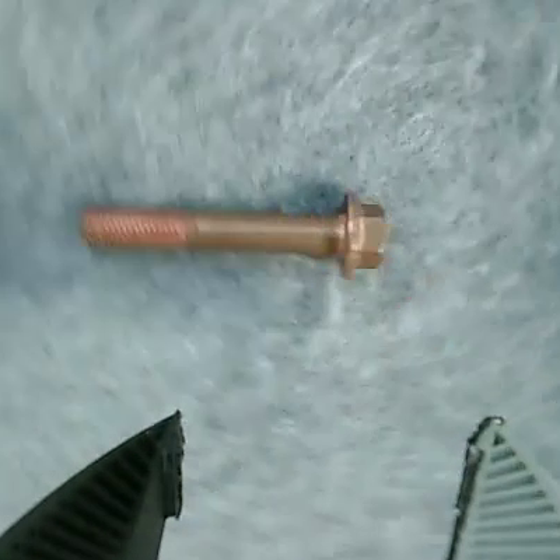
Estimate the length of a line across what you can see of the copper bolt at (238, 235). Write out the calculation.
Physical span ≈ 7.3 cm
Edge pixels: (83, 235), (387, 235)
Span in pixels = 387 - 83 = 304 px
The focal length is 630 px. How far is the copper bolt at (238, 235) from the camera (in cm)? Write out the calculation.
Depth = focal length × physical span / span in pixels = 630 × 7.3 / 304 = 15.1 cm
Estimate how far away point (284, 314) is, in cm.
16.7
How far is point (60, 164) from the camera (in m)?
0.15
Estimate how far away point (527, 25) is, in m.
0.14
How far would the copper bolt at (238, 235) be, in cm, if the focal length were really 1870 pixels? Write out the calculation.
Depth = focal length × physical span / span in pixels = 1870 × 7.3 / 304 = 44.9 cm
